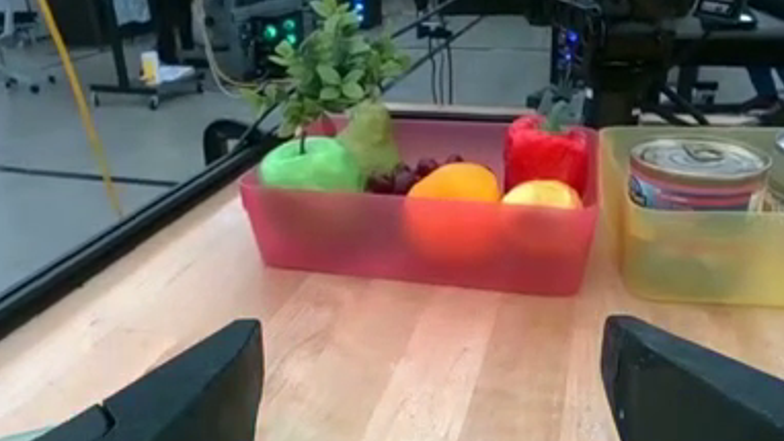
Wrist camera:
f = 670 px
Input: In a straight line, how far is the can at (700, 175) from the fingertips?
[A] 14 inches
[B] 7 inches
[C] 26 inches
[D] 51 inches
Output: A
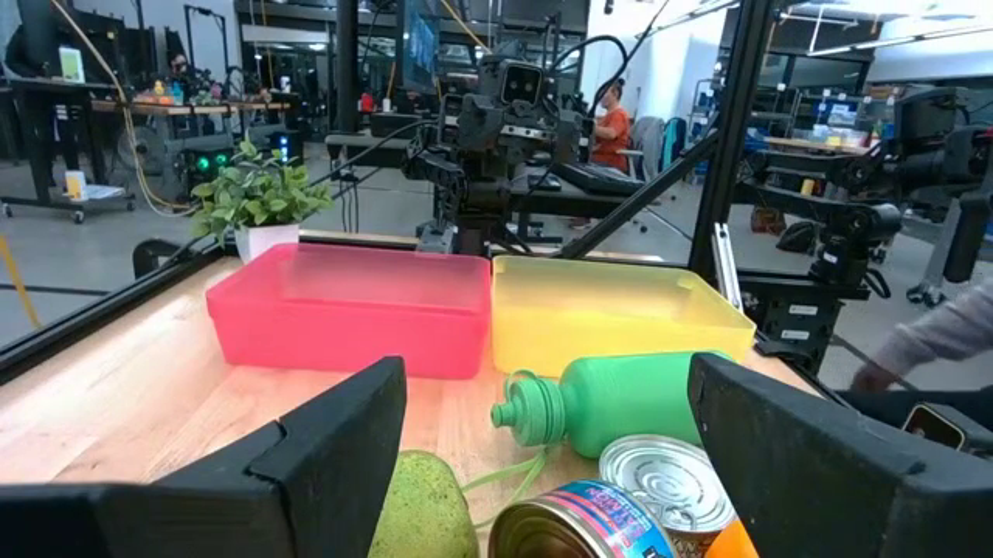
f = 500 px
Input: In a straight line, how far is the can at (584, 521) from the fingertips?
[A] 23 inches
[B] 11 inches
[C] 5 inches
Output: C
